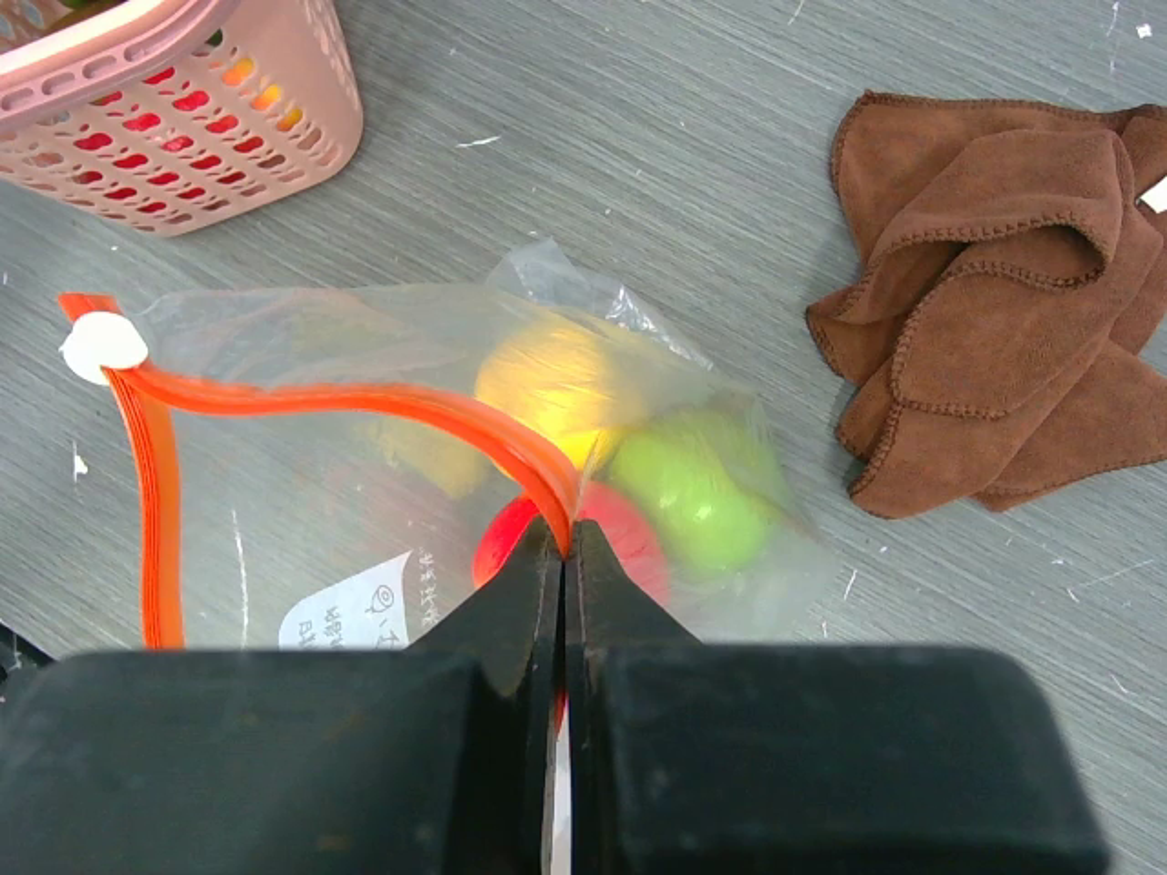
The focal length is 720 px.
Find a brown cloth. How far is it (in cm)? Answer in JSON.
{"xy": [1003, 310], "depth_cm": 31.8}
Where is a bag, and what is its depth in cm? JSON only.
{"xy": [351, 454], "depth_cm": 39.4}
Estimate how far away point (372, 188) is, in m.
0.402
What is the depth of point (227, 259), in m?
0.407
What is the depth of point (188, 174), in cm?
33.4
